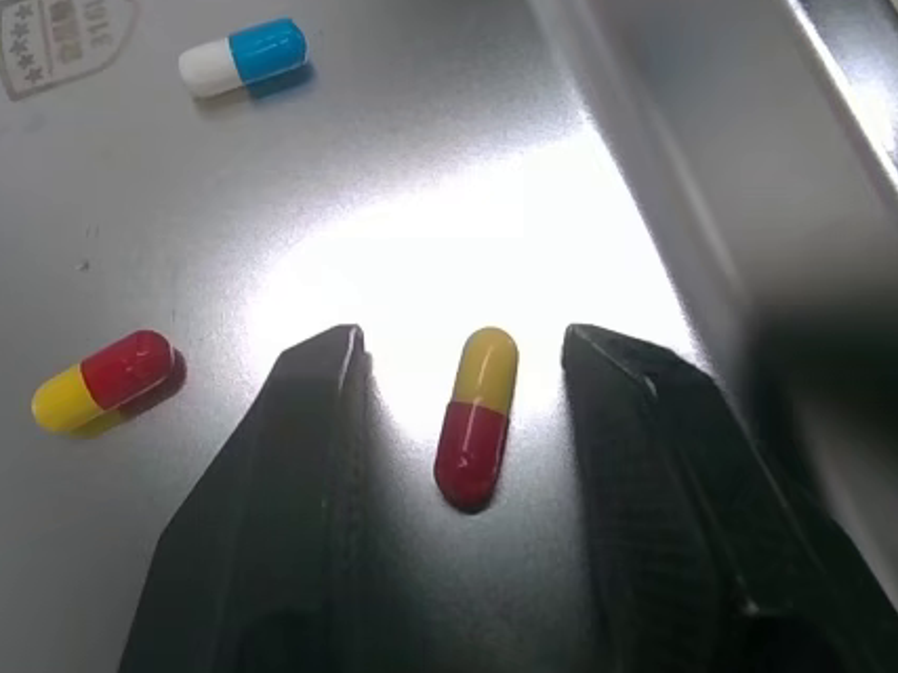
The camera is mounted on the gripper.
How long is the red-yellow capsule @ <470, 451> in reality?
2.2 centimeters.
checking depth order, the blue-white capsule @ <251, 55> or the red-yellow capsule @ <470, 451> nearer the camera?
The red-yellow capsule.
